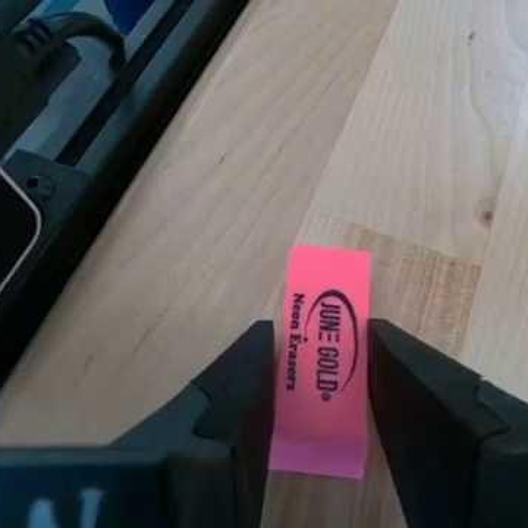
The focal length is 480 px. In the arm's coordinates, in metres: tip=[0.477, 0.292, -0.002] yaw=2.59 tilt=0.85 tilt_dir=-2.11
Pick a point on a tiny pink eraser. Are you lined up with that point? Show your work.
Tiny pink eraser: pixel (326, 361)
Going straight down, the gripper lands at: (327, 344)
Offset right in the picture ≈ -0.001 m
Offset up in the picture ≈ -0.006 m
Picture right, in the arm's axes = (cos(yaw), sin(yaw)) = (cos(2.59), sin(2.59)) = (-0.852, 0.524)
Picture up, in the arm's axes = (-sin(yaw), cos(yaw)) = (-0.524, -0.852)
Move = offset right * picture right + offset up * picture up = -0.001 * (-0.852, 0.524) + (-0.006) * (-0.524, -0.852) = (0.004, 0.005) m
Target = tip + move = (0.477, 0.292) + (0.004, 0.005) = (0.481, 0.297) m
Length of the move = sqrt(0.004^2 + 0.005^2) = 0.006 m
Lined up (within 0.02 m)? 0.006 < 0.02, so yes
